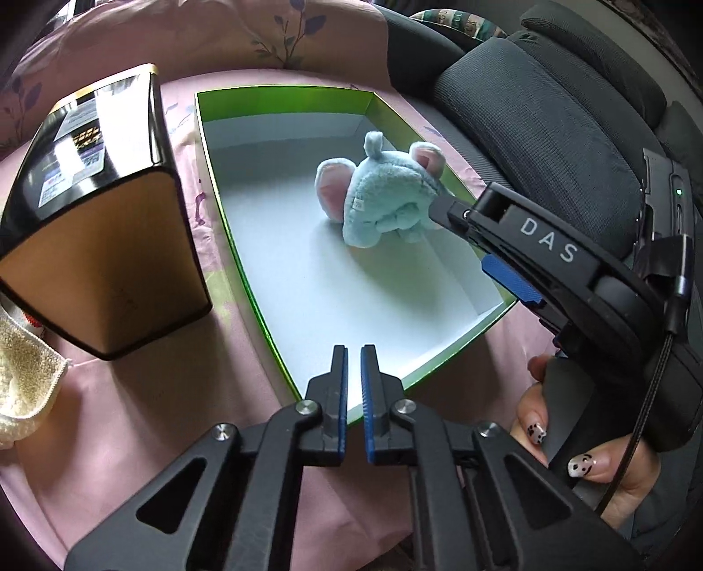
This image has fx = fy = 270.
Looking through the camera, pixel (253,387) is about 15 cm away.
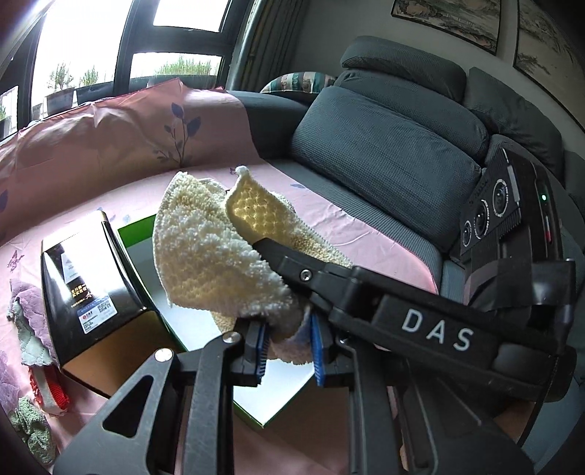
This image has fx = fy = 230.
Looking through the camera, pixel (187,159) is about 53 cm away.
